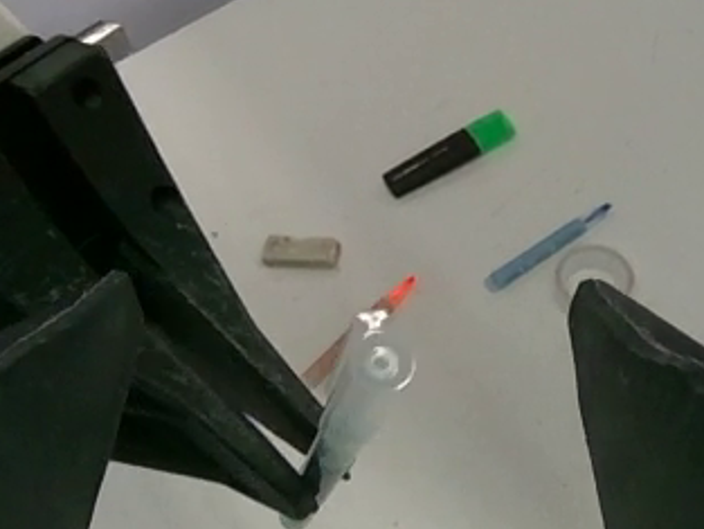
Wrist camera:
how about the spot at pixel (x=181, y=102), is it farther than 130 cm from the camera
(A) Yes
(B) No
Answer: (B)
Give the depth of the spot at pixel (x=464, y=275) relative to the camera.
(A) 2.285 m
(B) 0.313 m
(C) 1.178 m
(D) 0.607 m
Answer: (D)
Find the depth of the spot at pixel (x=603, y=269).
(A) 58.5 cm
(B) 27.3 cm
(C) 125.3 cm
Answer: (A)
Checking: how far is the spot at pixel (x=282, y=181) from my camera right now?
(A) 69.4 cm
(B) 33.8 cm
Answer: (A)
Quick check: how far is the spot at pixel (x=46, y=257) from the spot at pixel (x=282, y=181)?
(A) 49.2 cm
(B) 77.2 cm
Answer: (A)
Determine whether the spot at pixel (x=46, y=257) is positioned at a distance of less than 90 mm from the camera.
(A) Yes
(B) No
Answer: (B)
